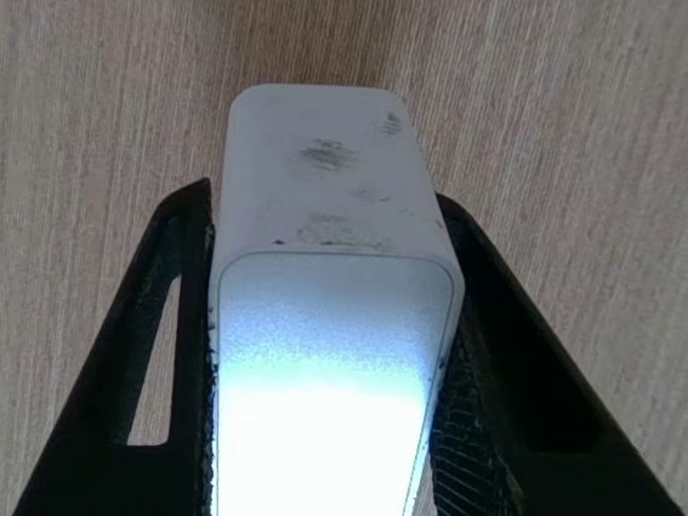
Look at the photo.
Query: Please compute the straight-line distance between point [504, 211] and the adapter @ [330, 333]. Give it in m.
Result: 0.073m.
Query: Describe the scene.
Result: A white block-shaped object with rounded edges sits between two black gripper fingers. Its near face is lit by a bright glare, and its other visible face has dark smudges. Behind it is a light brown surface with a streaky grain.
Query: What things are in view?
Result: A white block-shaped object, two black gripper fingers and a light brown wood-grain surface are in view.
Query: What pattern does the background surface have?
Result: Fine, streaky wood-like grain
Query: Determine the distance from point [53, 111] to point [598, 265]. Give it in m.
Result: 0.112m.
